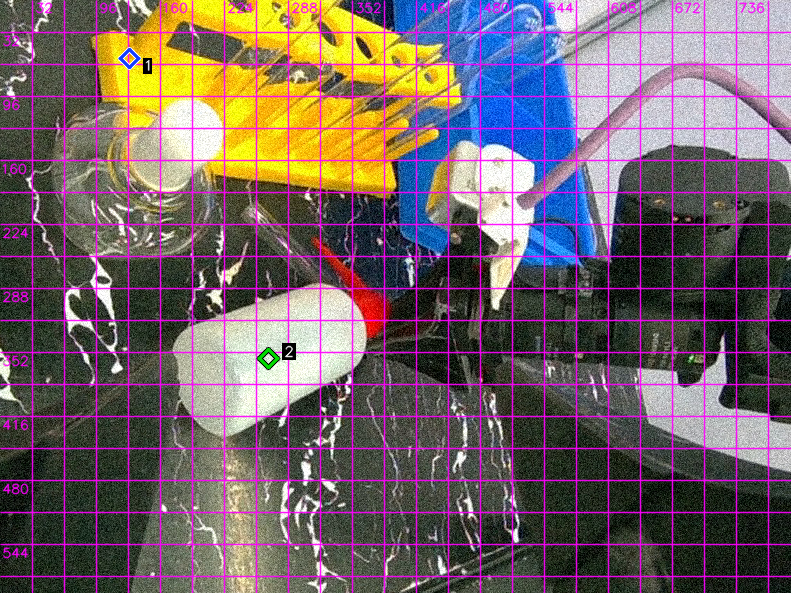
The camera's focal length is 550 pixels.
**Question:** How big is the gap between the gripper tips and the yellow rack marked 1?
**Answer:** Distance from the claw tips to the yellow rack marked 1 is estimated at 0.247 m.

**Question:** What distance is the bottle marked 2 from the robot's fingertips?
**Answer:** From the fingertips, the distance to the bottle marked 2 comes to 0.133 m.

